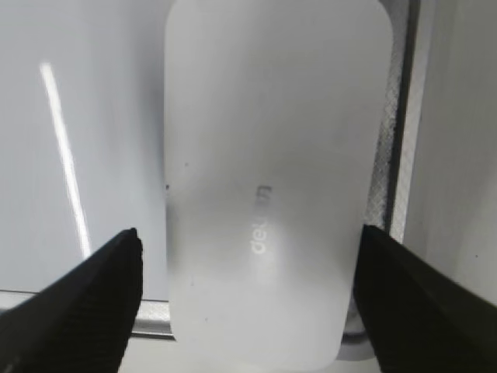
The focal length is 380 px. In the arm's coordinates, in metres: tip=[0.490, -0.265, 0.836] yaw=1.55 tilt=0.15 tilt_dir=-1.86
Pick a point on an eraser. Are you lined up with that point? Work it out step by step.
Eraser: pixel (271, 179)
Spot straight below the gripper: (246, 252)
Offset right in the picture ~ 0.006 m
Offset up in the picture ~ 0.027 m
Picture right, in the arm's axes = (cos(yaw), sin(yaw)) = (cos(1.55), sin(1.55)) = (0.021, 1.000)
Picture up, in the arm's axes = (-sin(yaw), cos(yaw)) = (-1.000, 0.021)
Move = offset right * picture right + offset up * picture up = 0.006 * (0.021, 1.000) + 0.027 * (-1.000, 0.021) = (-0.027, 0.007) m
Goal = tip + move = (0.490, -0.265) + (-0.027, 0.007) = (0.463, -0.258) m
Distance to move = sqrt((-0.027)**2 + 0.007**2) = 0.028 m
Lined up (within 0.02 m)? 0.028 >= 0.02, so no
